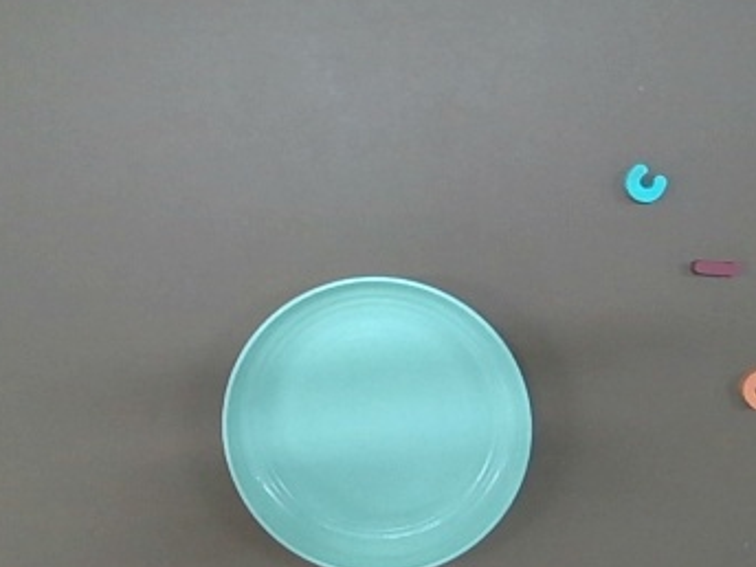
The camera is 55.4cm above the tabletop.
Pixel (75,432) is 0.0cm above the tabletop.
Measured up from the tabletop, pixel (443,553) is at 2.3cm.
